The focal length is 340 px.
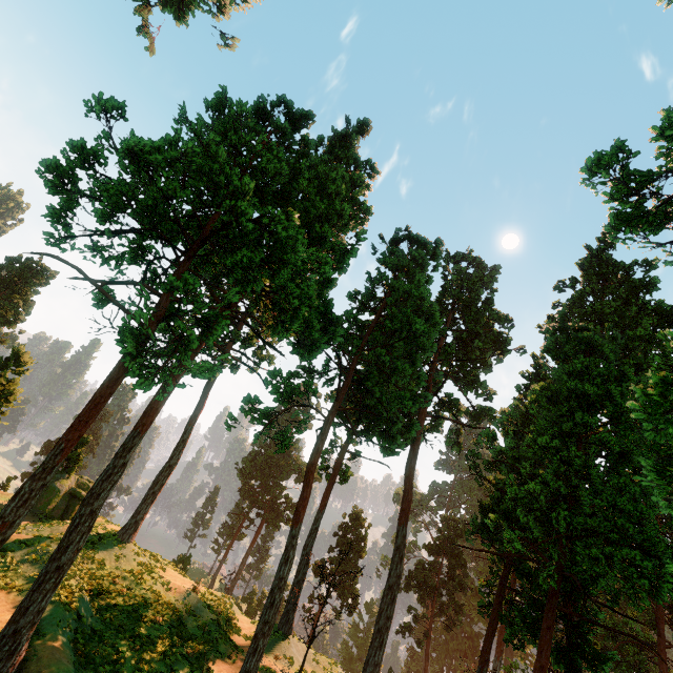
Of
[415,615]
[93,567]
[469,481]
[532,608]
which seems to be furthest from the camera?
[469,481]

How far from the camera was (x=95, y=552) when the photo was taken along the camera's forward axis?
1856 centimetres

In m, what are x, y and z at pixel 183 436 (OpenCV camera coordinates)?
(-10.78, 7.07, 23.70)

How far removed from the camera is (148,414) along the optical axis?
14.4 m

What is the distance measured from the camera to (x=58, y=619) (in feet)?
42.2

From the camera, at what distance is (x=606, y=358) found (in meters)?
16.5

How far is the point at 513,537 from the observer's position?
13.7 metres

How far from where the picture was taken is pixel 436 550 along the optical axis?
46.6m

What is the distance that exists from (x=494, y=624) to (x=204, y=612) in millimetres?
16632

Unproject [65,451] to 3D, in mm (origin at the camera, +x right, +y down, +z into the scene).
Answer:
(-7802, 3318, 9695)

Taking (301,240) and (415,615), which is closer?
(301,240)

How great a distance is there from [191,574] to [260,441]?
29861mm

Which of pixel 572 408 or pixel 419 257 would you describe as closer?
pixel 572 408

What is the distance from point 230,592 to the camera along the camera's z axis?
5609 centimetres

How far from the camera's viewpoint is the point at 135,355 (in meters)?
9.22

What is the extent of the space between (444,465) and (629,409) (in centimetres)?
6754

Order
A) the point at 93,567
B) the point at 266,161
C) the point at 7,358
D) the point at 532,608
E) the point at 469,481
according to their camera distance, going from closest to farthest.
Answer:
the point at 266,161, the point at 532,608, the point at 93,567, the point at 7,358, the point at 469,481

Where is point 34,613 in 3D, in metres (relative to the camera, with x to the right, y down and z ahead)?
(-9.86, 9.04, 10.98)

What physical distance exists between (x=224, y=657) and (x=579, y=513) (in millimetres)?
18943

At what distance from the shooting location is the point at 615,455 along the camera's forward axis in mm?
14555

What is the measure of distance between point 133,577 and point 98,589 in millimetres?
2138

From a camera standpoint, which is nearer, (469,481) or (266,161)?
(266,161)

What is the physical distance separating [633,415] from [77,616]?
67.3ft
